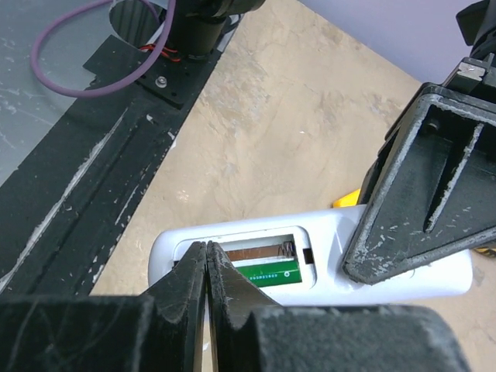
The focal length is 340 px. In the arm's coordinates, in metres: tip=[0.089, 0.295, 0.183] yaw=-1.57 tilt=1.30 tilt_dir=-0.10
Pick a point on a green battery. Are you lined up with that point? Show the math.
Green battery: pixel (275, 273)
Where the gripper would land if lowered straight down: (137, 304)
Gap right in the picture ≈ 0.028 m
Gap up in the picture ≈ -0.010 m (measured in the arm's xy plane; from this camera angle, the point appears above the landing spot)
Picture right, in the arm's axes = (cos(yaw), sin(yaw)) = (cos(-1.57), sin(-1.57)) = (0.001, -1.000)
Picture up, in the arm's axes = (-sin(yaw), cos(yaw)) = (1.000, 0.001)
Move = gap right · picture right + gap up · picture up = 0.028 · (0.001, -1.000) + (-0.010) · (1.000, 0.001) = (-0.010, -0.028) m
Goal = tip + move = (0.089, 0.295) + (-0.010, -0.028) = (0.079, 0.267) m
Length of the move = √((-0.010)² + (-0.028)²) = 0.030 m
Lined up (within 0.02 m)? 0.030 ≥ 0.02, so no
